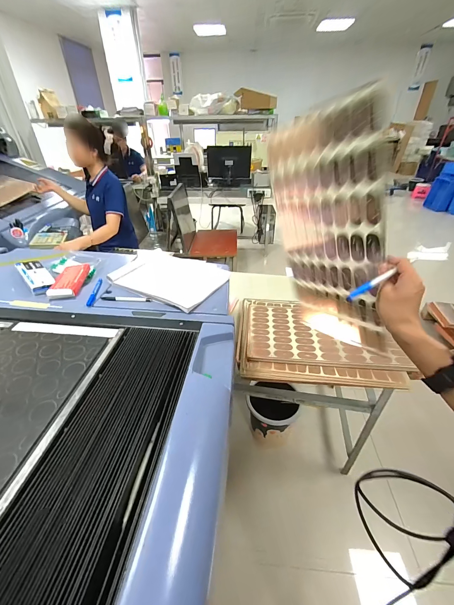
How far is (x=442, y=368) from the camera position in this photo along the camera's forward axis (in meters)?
0.37

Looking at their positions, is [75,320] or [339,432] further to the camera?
[339,432]

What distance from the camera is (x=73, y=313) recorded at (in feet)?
2.23

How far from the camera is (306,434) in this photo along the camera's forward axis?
4.295 feet

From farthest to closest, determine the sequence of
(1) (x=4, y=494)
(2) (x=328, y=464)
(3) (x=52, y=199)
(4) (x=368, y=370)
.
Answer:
(3) (x=52, y=199)
(2) (x=328, y=464)
(4) (x=368, y=370)
(1) (x=4, y=494)

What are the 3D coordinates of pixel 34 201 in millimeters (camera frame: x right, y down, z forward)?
(-1413, -744, 1921)

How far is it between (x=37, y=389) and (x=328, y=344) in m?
0.74

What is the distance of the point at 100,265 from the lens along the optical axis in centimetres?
92.1

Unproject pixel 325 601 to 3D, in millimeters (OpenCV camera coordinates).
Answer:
(347, 1054, 921)

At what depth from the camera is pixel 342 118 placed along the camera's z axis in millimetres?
425

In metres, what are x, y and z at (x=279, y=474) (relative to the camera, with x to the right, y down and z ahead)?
(0.248, 0.805, 1.226)

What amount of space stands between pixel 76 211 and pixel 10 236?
60.5 cm

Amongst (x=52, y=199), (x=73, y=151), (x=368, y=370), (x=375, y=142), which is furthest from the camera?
(x=52, y=199)

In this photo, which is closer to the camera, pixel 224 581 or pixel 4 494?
pixel 4 494

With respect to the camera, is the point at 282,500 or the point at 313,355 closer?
the point at 313,355

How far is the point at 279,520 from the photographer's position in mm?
1129

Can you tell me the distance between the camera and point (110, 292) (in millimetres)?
762

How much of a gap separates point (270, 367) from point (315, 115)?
1.977 feet

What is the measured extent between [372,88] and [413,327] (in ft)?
1.17

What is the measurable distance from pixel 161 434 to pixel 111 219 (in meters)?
1.56

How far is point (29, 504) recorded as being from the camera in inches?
13.41

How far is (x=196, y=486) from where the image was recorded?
396mm

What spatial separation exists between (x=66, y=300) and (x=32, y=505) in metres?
0.50
